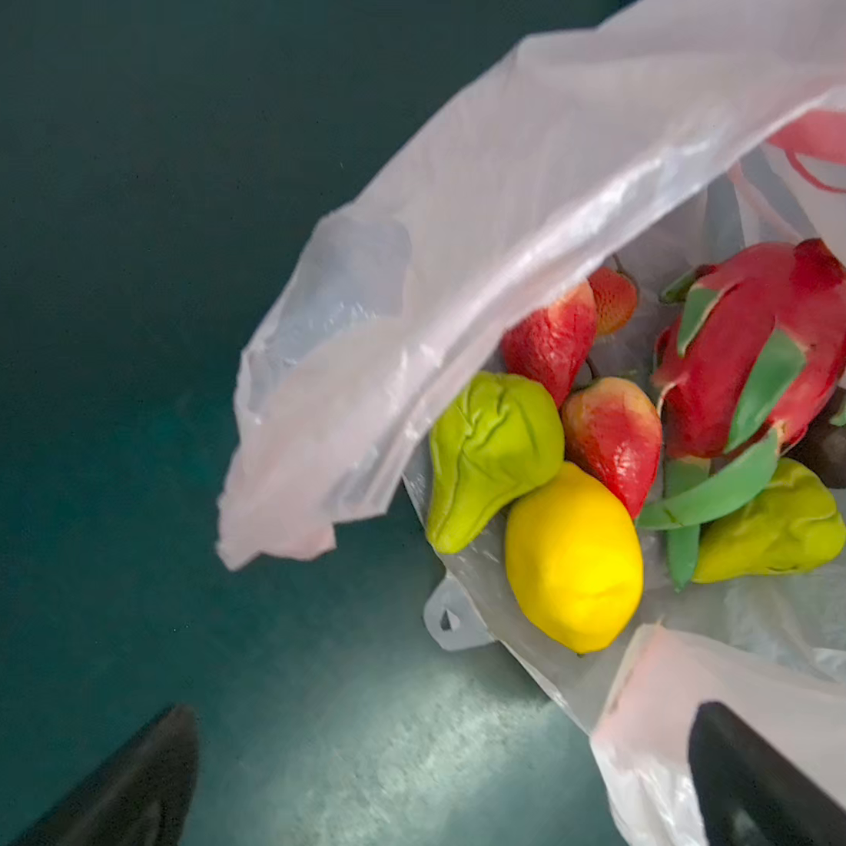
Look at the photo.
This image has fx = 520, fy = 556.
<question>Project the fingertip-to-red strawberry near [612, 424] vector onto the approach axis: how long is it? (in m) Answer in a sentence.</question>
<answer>Only counting the approach direction, the red strawberry near [612, 424] is forward of the fingertip plane by 0.177 metres.</answer>
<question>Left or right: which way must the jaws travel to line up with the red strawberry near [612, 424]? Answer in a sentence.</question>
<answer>With respect to the fingers, the red strawberry near [612, 424] is located on the right.</answer>
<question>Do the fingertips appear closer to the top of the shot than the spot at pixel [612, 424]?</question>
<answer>No.</answer>
